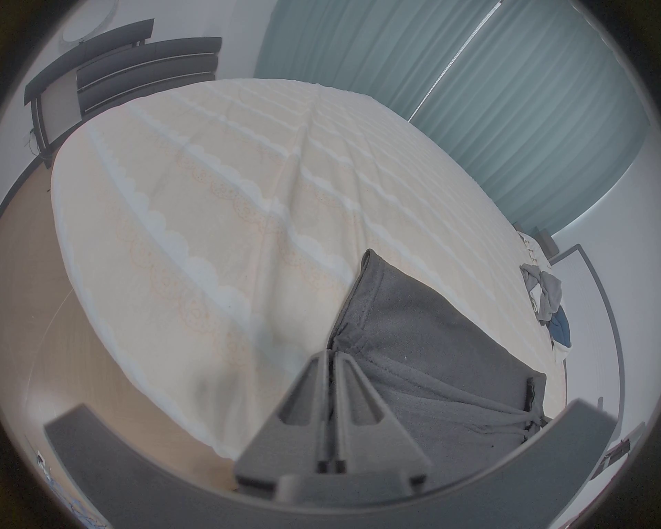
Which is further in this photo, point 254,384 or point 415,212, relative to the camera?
point 415,212

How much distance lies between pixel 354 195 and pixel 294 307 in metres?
0.144

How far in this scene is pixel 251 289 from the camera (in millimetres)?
105

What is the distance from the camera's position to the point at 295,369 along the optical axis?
0.094 m

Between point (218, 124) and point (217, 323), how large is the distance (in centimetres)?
24.3

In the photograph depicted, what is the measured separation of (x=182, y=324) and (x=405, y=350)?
14.7 cm

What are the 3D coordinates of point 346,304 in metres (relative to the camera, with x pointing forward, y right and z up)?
(0.121, 0.012, -0.027)

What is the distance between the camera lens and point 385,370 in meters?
0.107

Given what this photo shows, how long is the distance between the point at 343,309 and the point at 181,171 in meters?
0.181

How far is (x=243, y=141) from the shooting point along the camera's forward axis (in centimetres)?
16.9

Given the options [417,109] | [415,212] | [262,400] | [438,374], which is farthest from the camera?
[417,109]

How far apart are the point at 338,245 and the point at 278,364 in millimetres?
101

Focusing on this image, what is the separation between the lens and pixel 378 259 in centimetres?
14.3

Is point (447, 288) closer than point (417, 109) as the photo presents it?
Yes

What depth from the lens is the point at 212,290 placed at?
0.094 meters

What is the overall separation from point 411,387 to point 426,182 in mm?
384

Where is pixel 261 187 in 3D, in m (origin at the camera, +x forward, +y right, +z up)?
(0.145, -0.060, 0.068)

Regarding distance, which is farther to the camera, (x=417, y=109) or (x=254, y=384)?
(x=417, y=109)

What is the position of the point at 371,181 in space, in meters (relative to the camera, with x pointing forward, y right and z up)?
(0.231, 0.059, 0.115)

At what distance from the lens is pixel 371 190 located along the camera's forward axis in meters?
0.219

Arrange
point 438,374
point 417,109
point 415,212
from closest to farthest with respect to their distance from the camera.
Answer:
point 438,374 → point 415,212 → point 417,109

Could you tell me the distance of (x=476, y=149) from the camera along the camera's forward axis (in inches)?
38.43

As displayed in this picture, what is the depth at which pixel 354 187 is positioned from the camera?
0.667 ft
